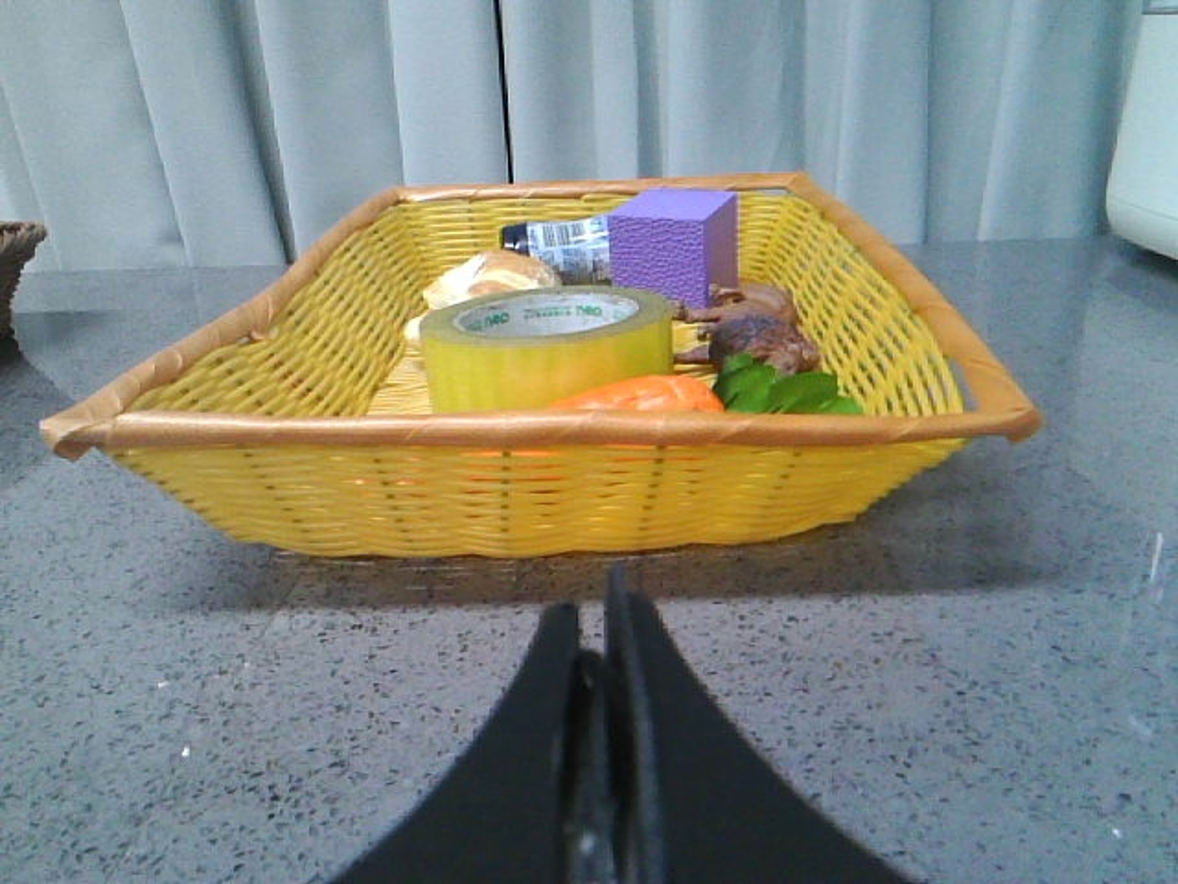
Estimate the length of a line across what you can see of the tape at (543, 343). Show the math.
True size ≈ 10.2 cm
Edges: (425, 367), (670, 327)
Size in the image = √((670 − 425)² + (367 − 327)²) = 248 px
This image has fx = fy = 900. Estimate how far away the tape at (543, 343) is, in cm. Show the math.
Depth = focal length × true size ÷ size in the image = 900 × 10.2 ÷ 248 = 37.0 cm
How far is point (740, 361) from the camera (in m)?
0.36
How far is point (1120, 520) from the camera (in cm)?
32.5
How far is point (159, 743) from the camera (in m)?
0.24
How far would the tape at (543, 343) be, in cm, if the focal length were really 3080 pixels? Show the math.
Depth = focal length × true size ÷ size in the image = 3080 × 10.2 ÷ 248 = 126.7 cm
